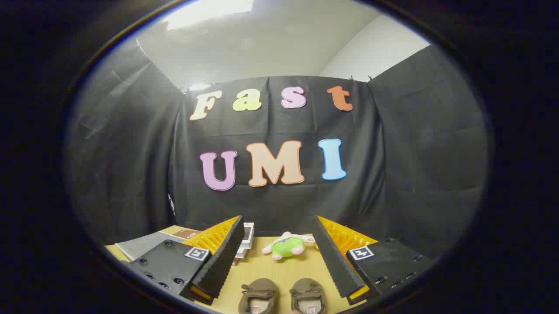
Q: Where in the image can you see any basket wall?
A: I can't see the basket wall here.
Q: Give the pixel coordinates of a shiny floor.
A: No shiny floor in view, so I can't say.
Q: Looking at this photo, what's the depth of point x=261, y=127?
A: Somewhere near 100.3 cm.
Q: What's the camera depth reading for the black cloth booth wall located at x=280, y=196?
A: Close to 91.0 cm.
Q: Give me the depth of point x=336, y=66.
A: About 149.2 cm.
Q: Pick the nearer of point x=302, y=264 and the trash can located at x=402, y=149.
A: I don't see any trash can in this image.
